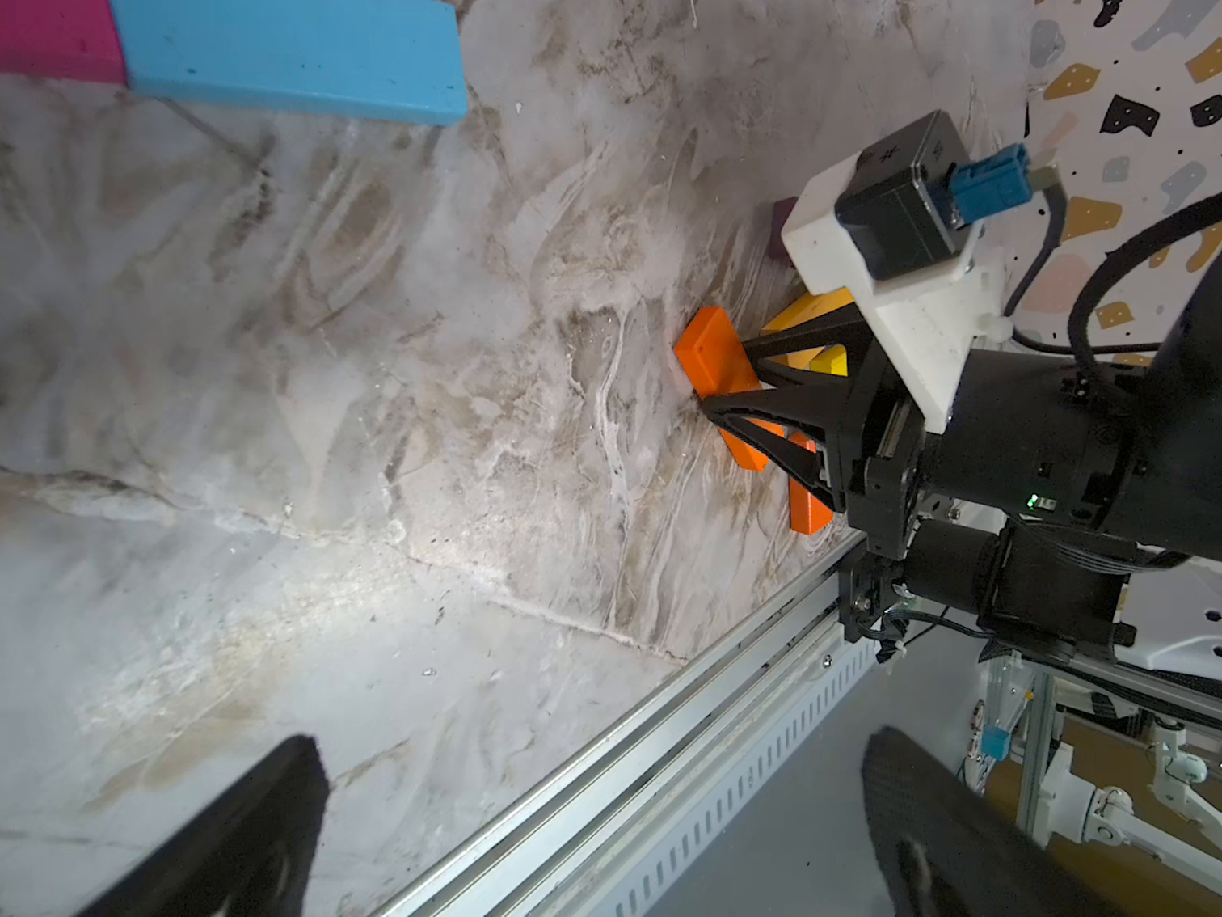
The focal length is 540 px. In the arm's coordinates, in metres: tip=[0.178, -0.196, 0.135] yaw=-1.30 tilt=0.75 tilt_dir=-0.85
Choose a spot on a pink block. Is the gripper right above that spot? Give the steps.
Pink block: pixel (23, 15)
Where the gripper would land: (363, 559)
Gap right in the picture ≈ -0.063 m
Gap up in the picture ≈ 0.131 m
Picture right, in the arm's axes = (cos(yaw), sin(yaw)) = (cos(-1.30), sin(-1.30)) = (0.267, -0.964)
Picture up, in the arm's axes = (-sin(yaw), cos(yaw)) = (0.964, 0.267)
Move = gap right · picture right + gap up · picture up = -0.063 · (0.267, -0.964) + 0.131 · (0.964, 0.267) = (0.109, 0.096) m
New position = tip + move = (0.178, -0.196) + (0.109, 0.096) = (0.287, -0.100) m
Distance to move = √(0.109² + 0.096²) = 0.145 m
Lined up (within 0.02 m)? 0.145 ≥ 0.02, so no
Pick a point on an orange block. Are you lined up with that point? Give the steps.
Orange block: pixel (713, 359)
Where the gripper would land: (363, 559)
Gap right in the picture ≈ 0.164 m
Gap up in the picture ≈ 0.062 m
Picture right, in the arm's axes = (cos(yaw), sin(yaw)) = (cos(-1.30), sin(-1.30)) = (0.267, -0.964)
Picture up, in the arm's axes = (-sin(yaw), cos(yaw)) = (0.964, 0.267)
Move = gap right · picture right + gap up · picture up = 0.164 · (0.267, -0.964) + 0.062 · (0.964, 0.267) = (0.104, -0.142) m
New position = tip + move = (0.178, -0.196) + (0.104, -0.142) = (0.282, -0.338) m
Distance to move = √(0.104² + (-0.142)²) = 0.176 m
Lined up (within 0.02 m)? 0.176 ≥ 0.02, so no
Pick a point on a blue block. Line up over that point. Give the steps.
Blue block: pixel (239, 29)
Where the gripper would land: (363, 559)
Gap right in the picture ≈ -0.026 m
Gap up in the picture ≈ 0.140 m
Picture right, in the arm's axes = (cos(yaw), sin(yaw)) = (cos(-1.30), sin(-1.30)) = (0.267, -0.964)
Picture up, in the arm's axes = (-sin(yaw), cos(yaw)) = (0.964, 0.267)
Move = gap right · picture right + gap up · picture up = -0.026 · (0.267, -0.964) + 0.140 · (0.964, 0.267) = (0.128, 0.062) m
New position = tip + move = (0.178, -0.196) + (0.128, 0.062) = (0.306, -0.134) m
Distance to move = √(0.128² + 0.062²) = 0.142 m
Lined up before moving (within 0.02 m)? 0.142 ≥ 0.02, so no
